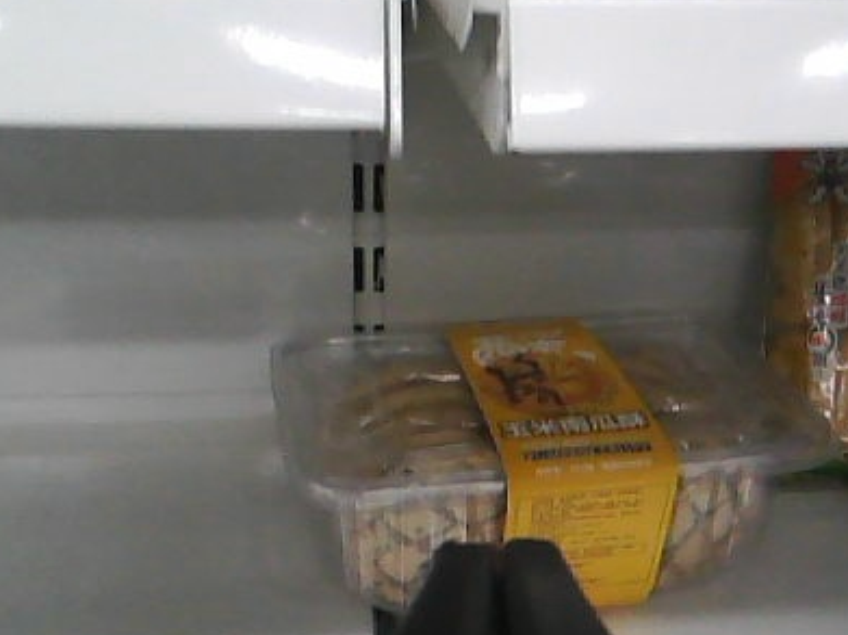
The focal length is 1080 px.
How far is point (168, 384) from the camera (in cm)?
62.7
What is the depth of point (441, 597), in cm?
10.1
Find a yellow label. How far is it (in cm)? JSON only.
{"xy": [590, 462], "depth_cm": 43.6}
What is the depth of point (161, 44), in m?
0.21
